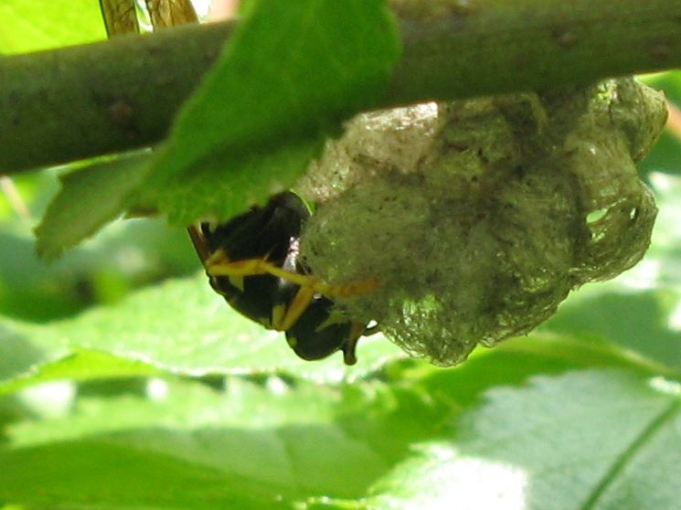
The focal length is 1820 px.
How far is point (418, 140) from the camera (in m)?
0.073
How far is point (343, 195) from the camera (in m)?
0.074
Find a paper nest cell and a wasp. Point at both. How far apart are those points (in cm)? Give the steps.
Paper nest cell: pixel (484, 210), depth ≈ 7.3 cm
Wasp: pixel (258, 231), depth ≈ 8.8 cm
Difference across the image ≈ 1.0 cm
Depth difference = 8.8 - 7.3 = 1.5 cm
Total distance = √(difference across the image² + depth difference²) = √(1.0² + 1.5²) = 1.8 cm
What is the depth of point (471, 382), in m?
0.093
